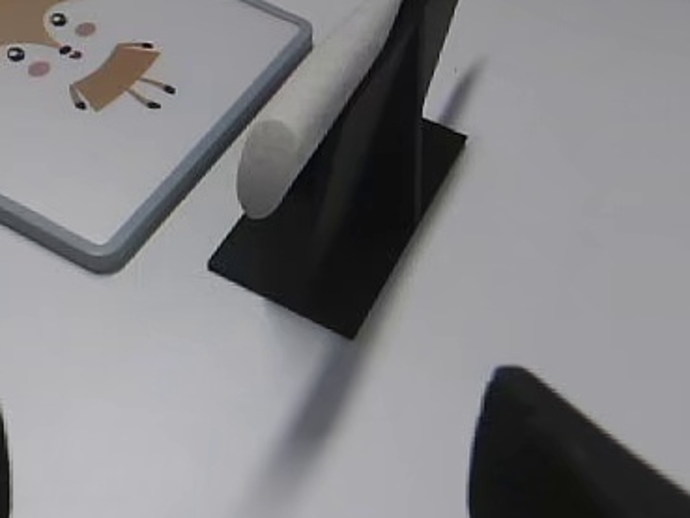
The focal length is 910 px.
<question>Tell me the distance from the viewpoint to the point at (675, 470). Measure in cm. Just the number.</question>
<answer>41.7</answer>
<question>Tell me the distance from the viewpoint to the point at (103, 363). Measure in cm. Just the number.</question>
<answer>39.5</answer>
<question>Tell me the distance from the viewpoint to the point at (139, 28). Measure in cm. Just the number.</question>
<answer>52.6</answer>
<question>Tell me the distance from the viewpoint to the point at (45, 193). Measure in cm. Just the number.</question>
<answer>43.8</answer>
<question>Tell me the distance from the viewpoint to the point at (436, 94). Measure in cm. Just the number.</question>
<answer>54.4</answer>
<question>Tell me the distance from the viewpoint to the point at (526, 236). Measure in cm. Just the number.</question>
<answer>48.7</answer>
